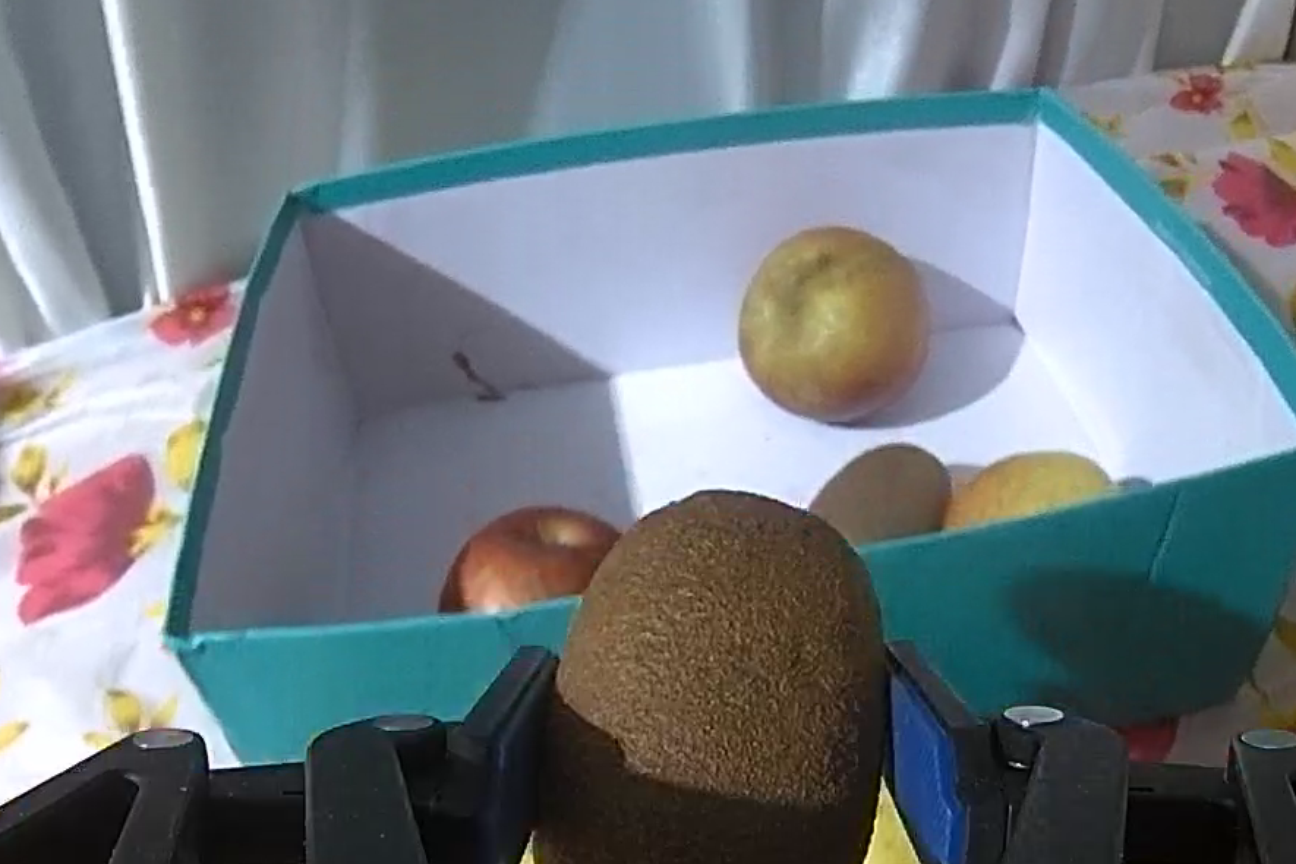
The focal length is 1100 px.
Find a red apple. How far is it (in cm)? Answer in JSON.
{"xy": [533, 560], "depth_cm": 30.0}
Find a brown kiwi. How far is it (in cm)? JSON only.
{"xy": [716, 699], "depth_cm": 11.6}
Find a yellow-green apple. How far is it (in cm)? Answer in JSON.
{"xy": [833, 325], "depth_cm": 37.5}
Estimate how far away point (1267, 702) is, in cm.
30.3
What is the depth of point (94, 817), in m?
0.079
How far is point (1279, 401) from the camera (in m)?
0.270
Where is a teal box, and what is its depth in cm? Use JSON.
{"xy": [1002, 596], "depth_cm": 24.1}
